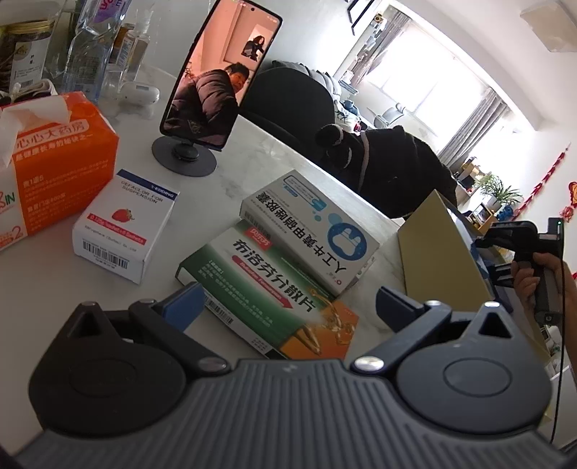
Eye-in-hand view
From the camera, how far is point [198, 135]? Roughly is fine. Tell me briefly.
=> The range from the camera to point [198, 135] is 26 centimeters.
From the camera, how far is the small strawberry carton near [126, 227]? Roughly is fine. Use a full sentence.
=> The small strawberry carton near [126, 227] has a depth from the camera of 16 centimeters.
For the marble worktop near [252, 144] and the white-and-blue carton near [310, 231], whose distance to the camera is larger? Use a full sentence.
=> Of the marble worktop near [252, 144] and the white-and-blue carton near [310, 231], the more remote from the camera is the marble worktop.
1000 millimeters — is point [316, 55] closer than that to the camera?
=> no
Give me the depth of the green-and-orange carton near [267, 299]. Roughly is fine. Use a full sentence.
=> The green-and-orange carton near [267, 299] has a depth from the camera of 20 centimeters.
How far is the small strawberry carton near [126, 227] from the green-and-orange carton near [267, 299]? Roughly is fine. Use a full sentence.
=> From the small strawberry carton near [126, 227] to the green-and-orange carton near [267, 299] it is 12 centimeters.
